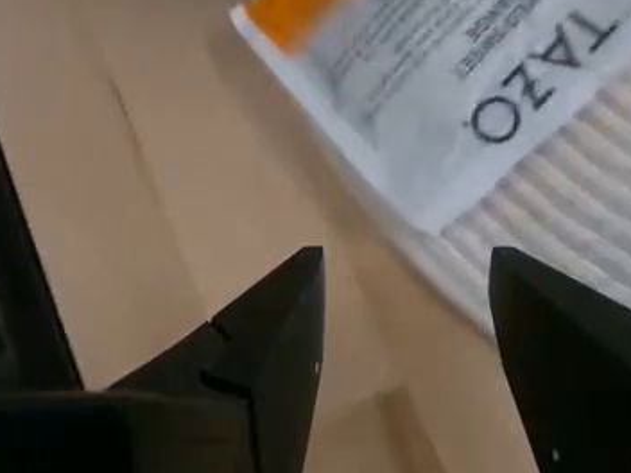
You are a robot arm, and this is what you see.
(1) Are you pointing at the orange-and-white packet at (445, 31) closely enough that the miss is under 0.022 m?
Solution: No.
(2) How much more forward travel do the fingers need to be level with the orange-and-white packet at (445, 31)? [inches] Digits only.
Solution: 1.7
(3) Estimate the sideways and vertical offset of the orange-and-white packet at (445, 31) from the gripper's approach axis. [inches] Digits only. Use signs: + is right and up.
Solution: (0.4, 1.5)
